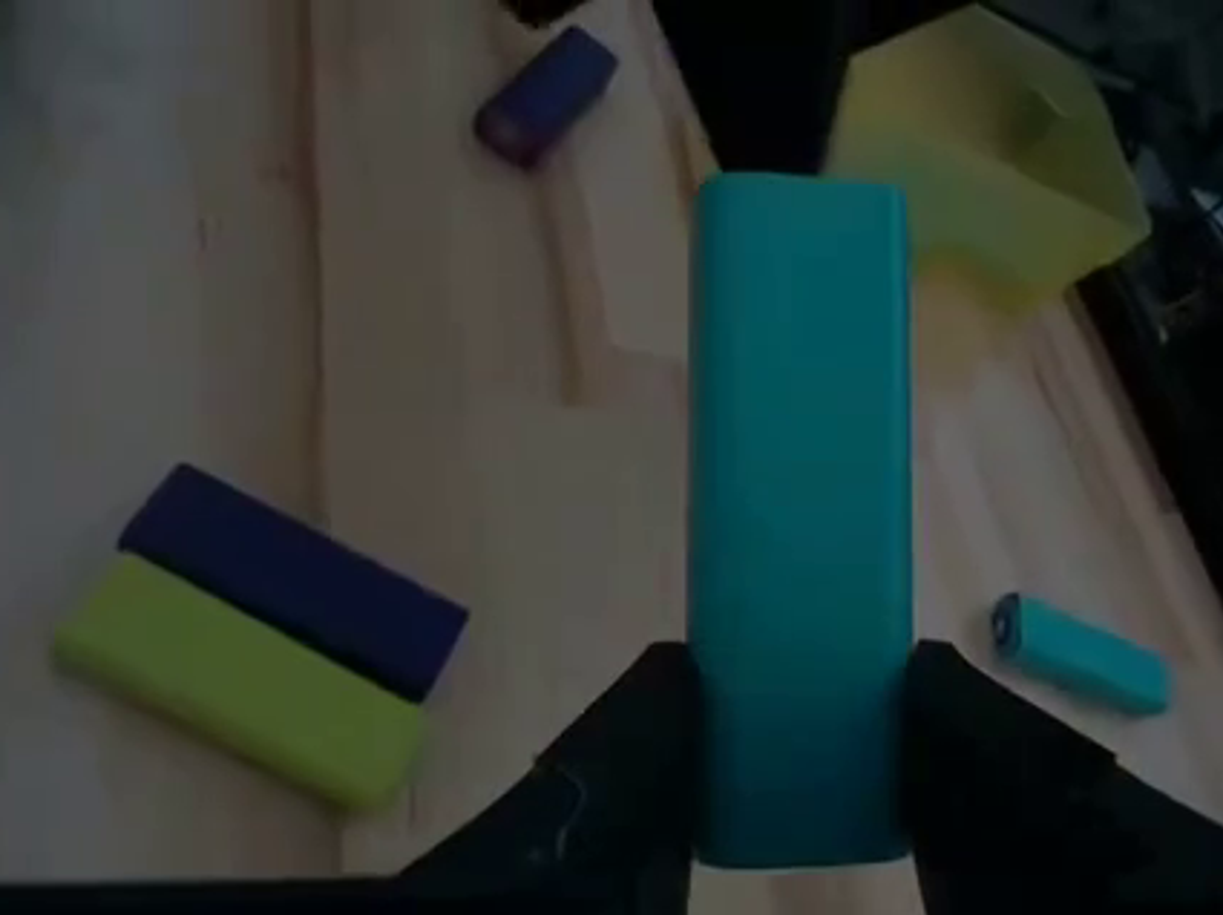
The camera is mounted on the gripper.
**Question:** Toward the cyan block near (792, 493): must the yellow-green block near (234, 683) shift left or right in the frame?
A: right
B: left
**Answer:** A

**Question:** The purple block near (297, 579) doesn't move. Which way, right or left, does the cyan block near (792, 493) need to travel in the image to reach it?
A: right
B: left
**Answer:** B

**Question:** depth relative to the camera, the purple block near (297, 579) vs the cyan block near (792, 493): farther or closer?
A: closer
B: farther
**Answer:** B

